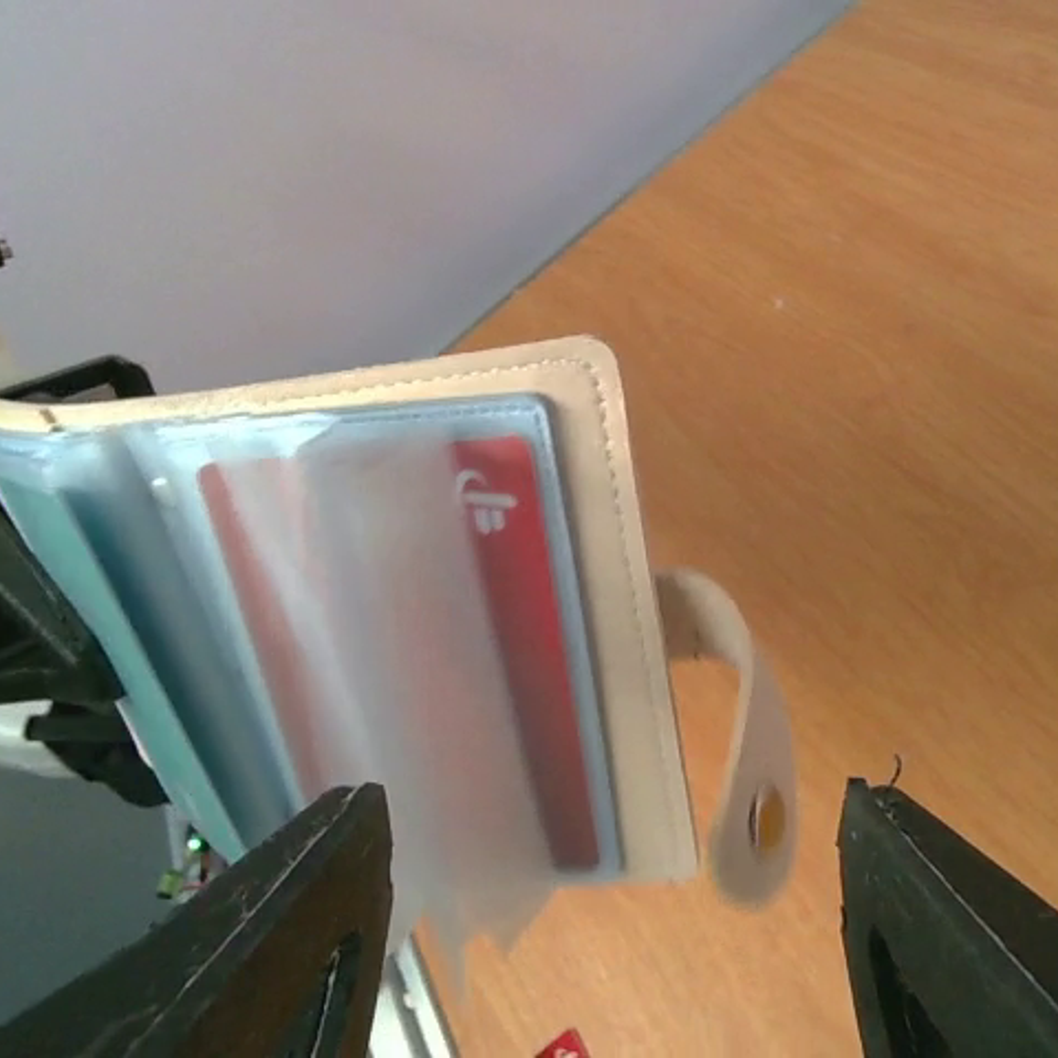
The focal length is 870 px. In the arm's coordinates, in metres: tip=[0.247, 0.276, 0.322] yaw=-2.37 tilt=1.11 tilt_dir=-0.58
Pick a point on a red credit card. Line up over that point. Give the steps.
Red credit card: at (499, 486)
Where the gripper would land: (952, 1043)
Error right in the image ~ -0.018 m
Error up in the image ~ 0.052 m
Image right, in the arm's axes = (cos(yaw), sin(yaw)) = (cos(-2.37), sin(-2.37)) = (-0.717, -0.697)
Image up, in the arm's axes = (-sin(yaw), cos(yaw)) = (0.697, -0.717)
Move = error right * image right + error up * image up = -0.018 * (-0.717, -0.697) + 0.052 * (0.697, -0.717) = (0.049, -0.025) m
Target = tip + move = (0.247, 0.276) + (0.049, -0.025) = (0.296, 0.251) m
Length of the move = sqrt(0.049**2 + (-0.025)**2) = 0.055 m
Already lined up (within 0.02 m)? 0.055 >= 0.02, so no
